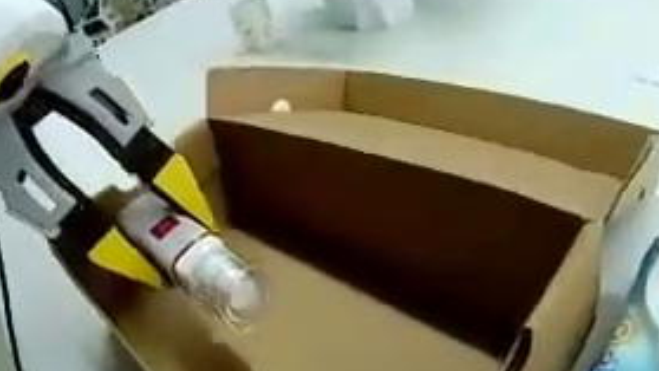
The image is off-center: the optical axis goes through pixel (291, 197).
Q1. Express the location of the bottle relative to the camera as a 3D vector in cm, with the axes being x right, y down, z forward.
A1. (-5.1, 1.2, 22.2)

